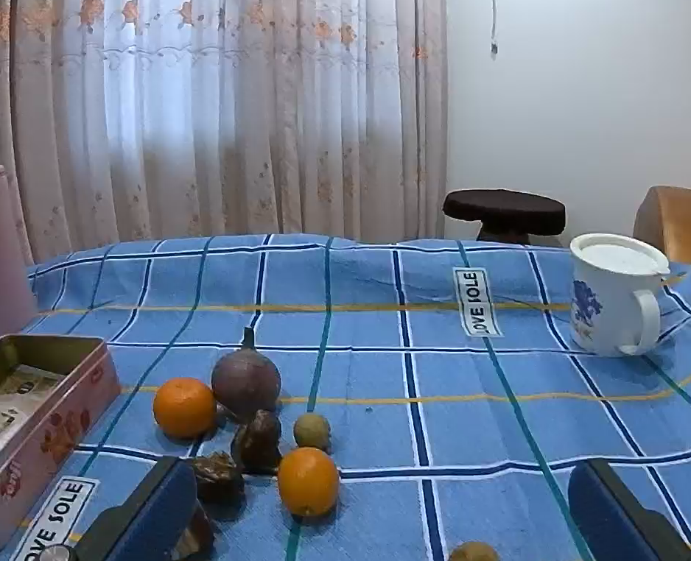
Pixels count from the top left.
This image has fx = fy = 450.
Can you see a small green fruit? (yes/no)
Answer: Yes.
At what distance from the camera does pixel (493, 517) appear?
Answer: 213mm.
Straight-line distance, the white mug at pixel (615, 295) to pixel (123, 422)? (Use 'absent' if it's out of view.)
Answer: 423mm.
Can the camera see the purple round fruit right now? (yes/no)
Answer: Yes.
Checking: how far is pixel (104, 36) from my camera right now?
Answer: 1003mm.
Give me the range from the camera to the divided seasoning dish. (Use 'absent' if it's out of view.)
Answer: absent
